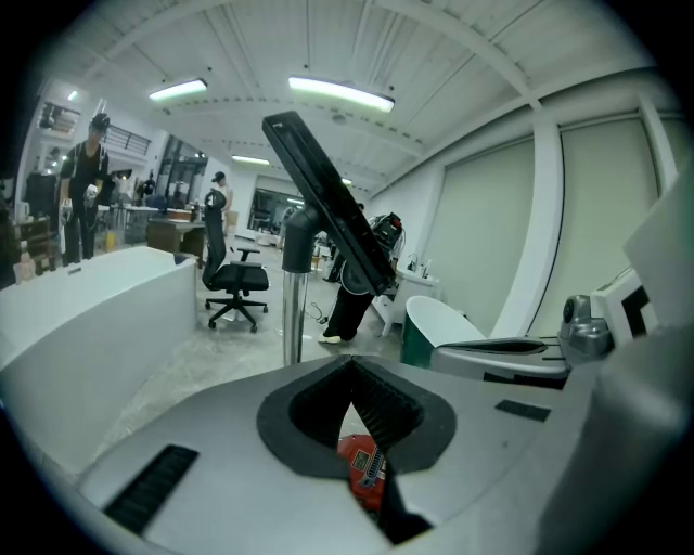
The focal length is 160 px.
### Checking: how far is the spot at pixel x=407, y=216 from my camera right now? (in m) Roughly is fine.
~2.92 meters

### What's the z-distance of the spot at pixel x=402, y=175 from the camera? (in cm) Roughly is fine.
~321 centimeters

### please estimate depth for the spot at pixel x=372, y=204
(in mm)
~4984 millimeters

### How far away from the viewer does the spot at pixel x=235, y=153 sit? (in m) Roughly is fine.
~3.48 meters

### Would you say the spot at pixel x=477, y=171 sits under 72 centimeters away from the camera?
no

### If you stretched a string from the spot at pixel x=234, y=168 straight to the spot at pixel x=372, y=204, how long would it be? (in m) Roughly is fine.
~4.53 meters

